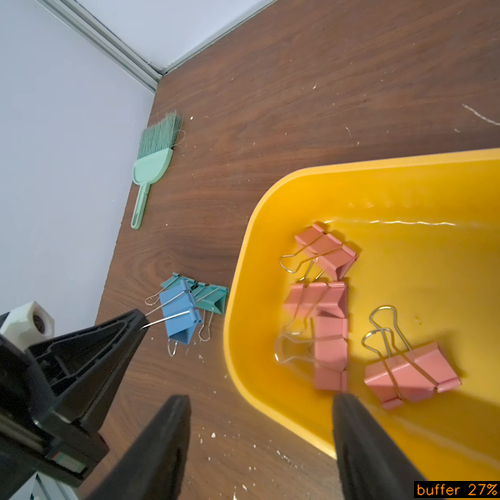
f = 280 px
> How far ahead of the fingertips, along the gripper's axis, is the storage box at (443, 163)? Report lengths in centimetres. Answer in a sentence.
The approach-axis offset between the TCP and the storage box at (443, 163) is 10.0 centimeters.
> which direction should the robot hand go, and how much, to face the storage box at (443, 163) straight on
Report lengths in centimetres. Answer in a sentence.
For a straight-on approach to the storage box at (443, 163), shift the end effector 10.9 centimeters to the right and 5.9 centimeters up.
